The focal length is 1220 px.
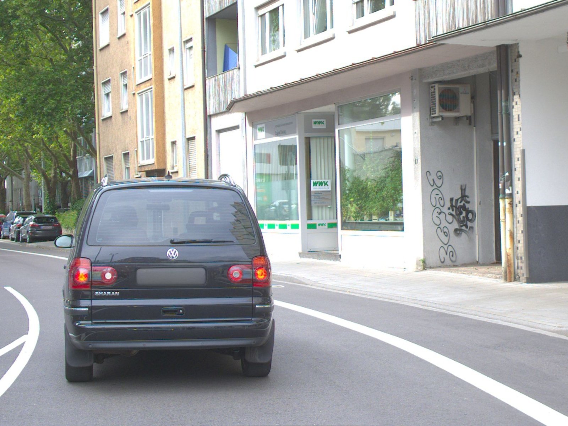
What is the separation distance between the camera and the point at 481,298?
18143 millimetres

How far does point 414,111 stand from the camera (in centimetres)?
2306

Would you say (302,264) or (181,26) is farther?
(181,26)

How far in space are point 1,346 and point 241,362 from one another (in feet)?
14.0

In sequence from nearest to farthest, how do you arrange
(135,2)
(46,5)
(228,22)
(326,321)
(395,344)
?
1. (395,344)
2. (326,321)
3. (228,22)
4. (135,2)
5. (46,5)

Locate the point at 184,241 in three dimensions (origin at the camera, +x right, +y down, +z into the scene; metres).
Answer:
(-0.77, 0.22, 9.33)

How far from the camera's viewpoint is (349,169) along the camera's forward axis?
26.1 meters

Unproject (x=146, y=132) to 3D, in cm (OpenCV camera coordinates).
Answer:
(-493, -288, 4368)

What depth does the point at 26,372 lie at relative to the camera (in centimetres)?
1135

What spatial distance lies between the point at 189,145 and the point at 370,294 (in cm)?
1879

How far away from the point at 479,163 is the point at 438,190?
1003mm

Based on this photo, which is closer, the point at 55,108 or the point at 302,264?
the point at 302,264

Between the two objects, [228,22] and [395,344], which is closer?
[395,344]

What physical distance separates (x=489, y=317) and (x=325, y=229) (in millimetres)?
12853

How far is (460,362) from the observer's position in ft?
38.2

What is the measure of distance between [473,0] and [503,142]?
3210 millimetres

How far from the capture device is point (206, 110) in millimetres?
36346

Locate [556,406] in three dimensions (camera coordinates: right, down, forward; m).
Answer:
(2.07, 1.46, 9.23)

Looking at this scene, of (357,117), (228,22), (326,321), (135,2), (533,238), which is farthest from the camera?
(135,2)

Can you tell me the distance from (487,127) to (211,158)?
1446 cm

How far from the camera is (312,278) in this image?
23.1 m

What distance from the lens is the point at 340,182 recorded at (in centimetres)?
3068

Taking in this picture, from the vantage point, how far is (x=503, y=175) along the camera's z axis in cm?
2274
